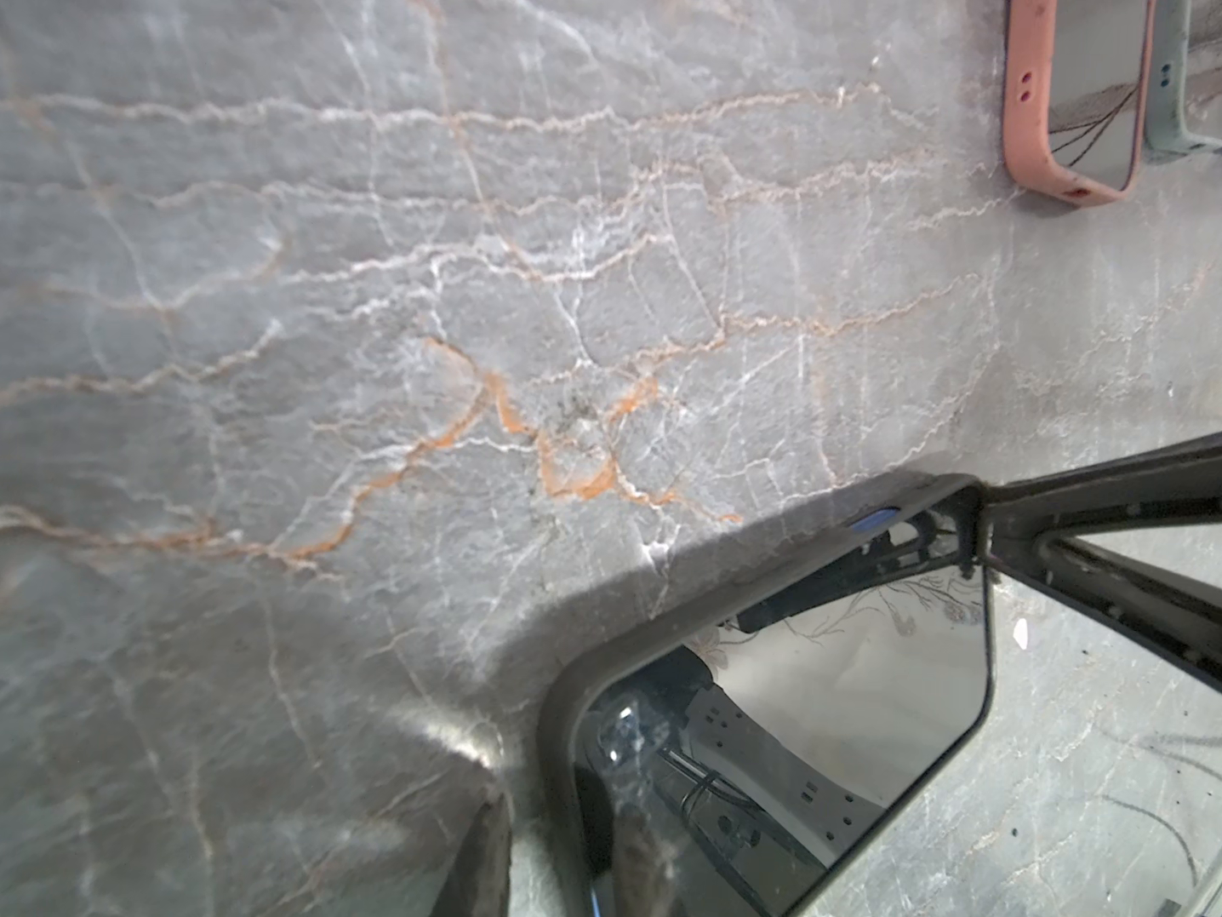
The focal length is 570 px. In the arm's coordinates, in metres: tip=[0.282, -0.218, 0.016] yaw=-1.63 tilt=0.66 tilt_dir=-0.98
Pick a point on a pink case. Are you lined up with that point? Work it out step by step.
Pink case: pixel (1037, 172)
Where the gripper would land if lowered vertically: (551, 829)
Error right in the image ~ 0.164 m
Error up in the image ~ 0.134 m
Image right, in the arm's axes = (cos(yaw), sin(yaw)) = (cos(-1.63), sin(-1.63)) = (-0.059, -0.998)
Image up, in the arm's axes = (-sin(yaw), cos(yaw)) = (0.998, -0.059)
Move = error right * image right + error up * image up = 0.164 * (-0.059, -0.998) + 0.134 * (0.998, -0.059) = (0.124, -0.172) m
Goal = tip + move = (0.282, -0.218) + (0.124, -0.172) = (0.406, -0.390) m
Distance to move = sqrt(0.124**2 + (-0.172)**2) = 0.212 m
Lined up (within 0.02 m)? 0.212 >= 0.02, so no
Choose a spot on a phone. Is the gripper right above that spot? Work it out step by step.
Phone: pixel (1094, 37)
Where the gripper would land if lowered vertically: (551, 829)
Error right in the image ~ 0.213 m
Error up in the image ~ 0.187 m
Image right, in the arm's axes = (cos(yaw), sin(yaw)) = (cos(-1.63), sin(-1.63)) = (-0.059, -0.998)
Image up, in the arm's axes = (-sin(yaw), cos(yaw)) = (0.998, -0.059)
Move = error right * image right + error up * image up = 0.213 * (-0.059, -0.998) + 0.187 * (0.998, -0.059) = (0.174, -0.224) m
Goal = tip + move = (0.282, -0.218) + (0.174, -0.224) = (0.456, -0.442) m
Distance to move = sqrt(0.174**2 + (-0.224)**2) = 0.284 m
Lined up (within 0.02 m)? 0.284 >= 0.02, so no
